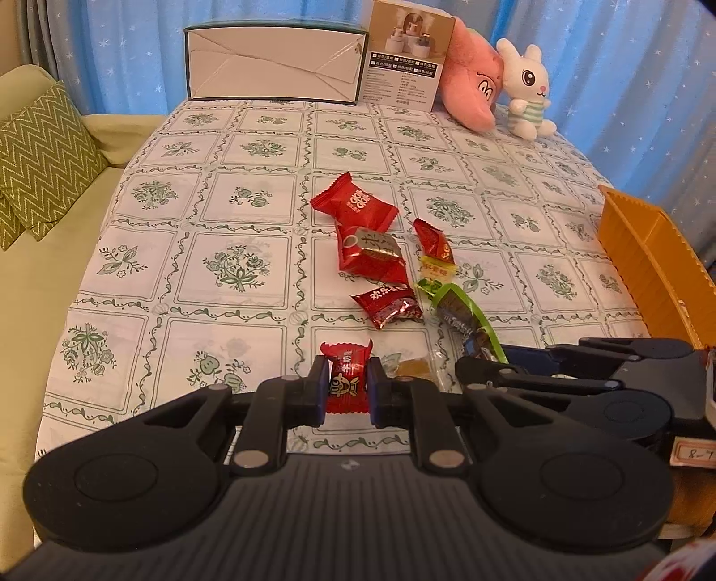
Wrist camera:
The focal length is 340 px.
Give the 3D coordinates of the small red candy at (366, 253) relative to the camera origin, in cm, with the axis convention x right, y down, z forward.
1.3, -2.1, 24.1
